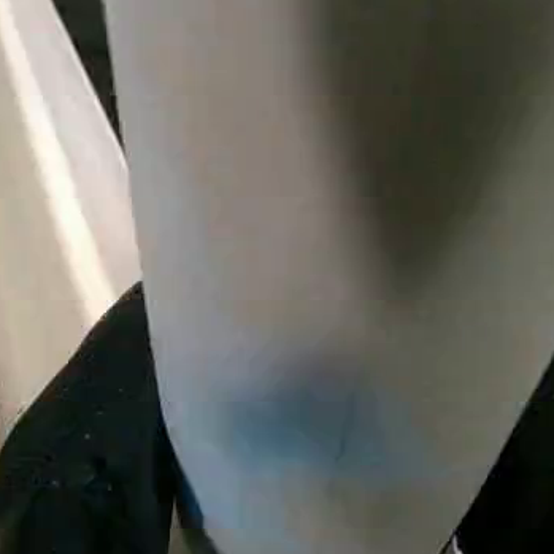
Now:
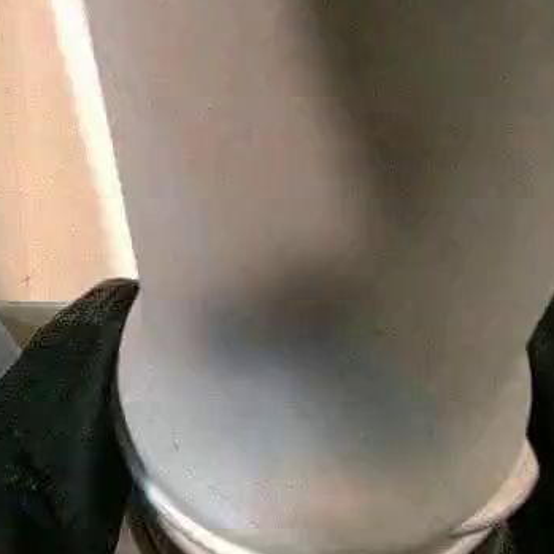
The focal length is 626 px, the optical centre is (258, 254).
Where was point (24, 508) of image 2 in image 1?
on the gripper
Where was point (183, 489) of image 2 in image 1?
out of view
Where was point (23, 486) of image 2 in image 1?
on the gripper
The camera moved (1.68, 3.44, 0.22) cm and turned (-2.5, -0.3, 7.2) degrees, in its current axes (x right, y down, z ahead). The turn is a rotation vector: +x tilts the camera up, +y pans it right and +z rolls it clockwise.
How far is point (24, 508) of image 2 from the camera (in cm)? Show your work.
Same point in image 1: it moves with the camera, so can't triangulate
Depth ≈ 6.5 cm
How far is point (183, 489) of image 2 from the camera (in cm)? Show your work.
Same point in image 1: out of view, so can't triangulate
Depth ≈ 7.8 cm
